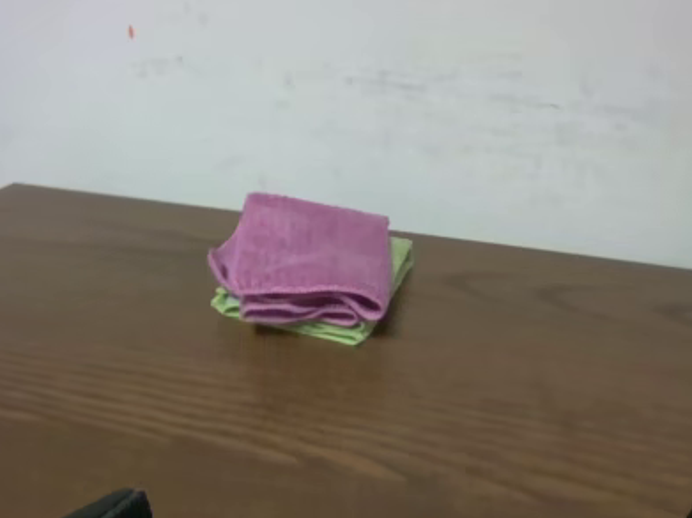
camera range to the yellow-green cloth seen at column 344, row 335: 17.2in
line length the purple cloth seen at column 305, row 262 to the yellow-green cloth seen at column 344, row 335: 2.4in
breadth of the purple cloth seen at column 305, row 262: 5.9in
